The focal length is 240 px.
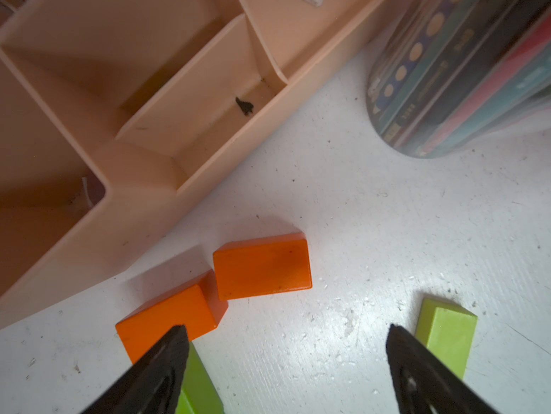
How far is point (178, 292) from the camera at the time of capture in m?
0.152

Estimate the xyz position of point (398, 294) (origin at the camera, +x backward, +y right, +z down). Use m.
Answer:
(-0.172, 0.091, 0.060)

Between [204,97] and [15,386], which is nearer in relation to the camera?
[204,97]

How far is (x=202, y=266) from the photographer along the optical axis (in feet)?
0.588

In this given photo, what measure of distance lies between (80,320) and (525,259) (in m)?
0.332

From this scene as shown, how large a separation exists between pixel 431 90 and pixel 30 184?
0.217 metres

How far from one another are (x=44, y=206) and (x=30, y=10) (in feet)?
0.392

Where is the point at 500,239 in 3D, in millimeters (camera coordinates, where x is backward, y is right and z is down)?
(-166, 164, 22)

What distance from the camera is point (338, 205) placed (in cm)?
17.2

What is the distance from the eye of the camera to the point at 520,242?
16.6cm

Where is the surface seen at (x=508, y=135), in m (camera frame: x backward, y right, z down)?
(-0.164, 0.168, -0.048)

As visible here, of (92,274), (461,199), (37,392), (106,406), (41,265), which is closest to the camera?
(106,406)

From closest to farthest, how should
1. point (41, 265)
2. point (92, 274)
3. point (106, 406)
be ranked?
point (106, 406), point (41, 265), point (92, 274)

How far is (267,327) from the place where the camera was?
17.8 centimetres

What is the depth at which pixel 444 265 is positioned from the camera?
0.555 ft

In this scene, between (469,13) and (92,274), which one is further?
(92,274)

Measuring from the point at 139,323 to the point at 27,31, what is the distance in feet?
0.467

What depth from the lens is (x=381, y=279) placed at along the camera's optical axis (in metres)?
0.172

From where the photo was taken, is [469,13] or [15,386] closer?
[469,13]

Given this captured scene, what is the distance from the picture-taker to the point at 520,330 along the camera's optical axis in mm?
168

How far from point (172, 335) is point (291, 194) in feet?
0.366

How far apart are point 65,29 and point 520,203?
0.273 metres

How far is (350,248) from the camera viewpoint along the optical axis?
0.173 metres
